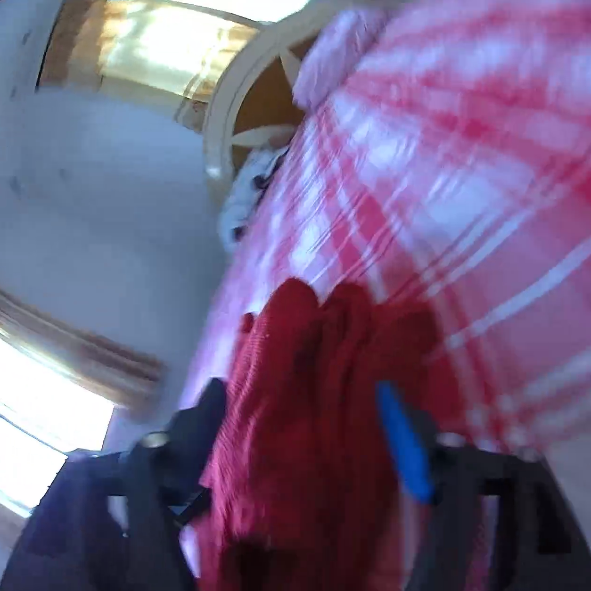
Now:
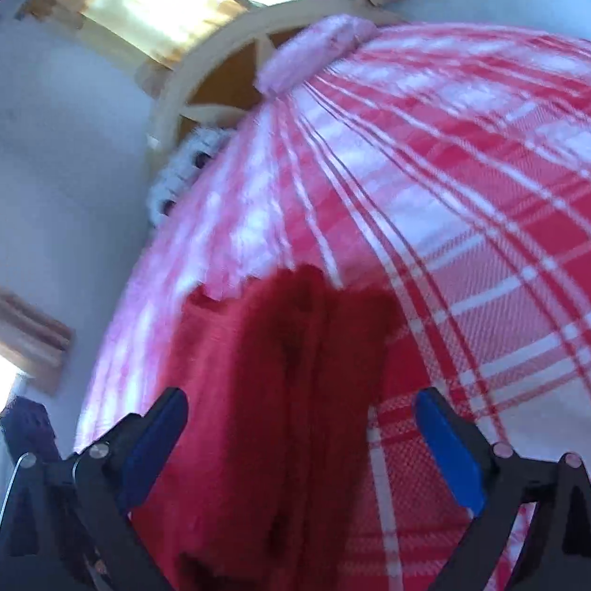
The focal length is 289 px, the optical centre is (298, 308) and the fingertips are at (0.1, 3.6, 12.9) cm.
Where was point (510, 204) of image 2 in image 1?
[543, 171]
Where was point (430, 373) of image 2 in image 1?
[470, 397]
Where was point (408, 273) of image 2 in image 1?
[448, 274]
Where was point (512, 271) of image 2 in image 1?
[558, 257]
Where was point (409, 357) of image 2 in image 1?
[449, 377]
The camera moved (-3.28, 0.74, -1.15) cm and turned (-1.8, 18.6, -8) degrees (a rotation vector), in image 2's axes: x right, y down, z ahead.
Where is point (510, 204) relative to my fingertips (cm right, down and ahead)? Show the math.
In image 1: (543, 171)
Lens distortion: too large to triangulate
Depth ≈ 12.9 cm
Right of the camera ≈ 12.6 cm
Down from the camera ≈ -6.2 cm
From the fingertips = (right, down, depth) − fingertips = (12.6, -6.2, 12.9) − (0.1, 3.6, 12.9) = (12.5, -9.8, 0.0) cm
Between the fingers? no
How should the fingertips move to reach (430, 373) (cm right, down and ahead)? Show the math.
In image 1: (470, 397)
Lens distortion: too large to triangulate
Depth ≈ 12.1 cm
Right of the camera ≈ 6.1 cm
Down from the camera ≈ 3.0 cm
From the fingertips = (right, down, depth) − fingertips = (6.1, 3.0, 12.1) − (0.1, 3.6, 12.9) = (6.0, -0.6, -0.8) cm
Between the fingers? no
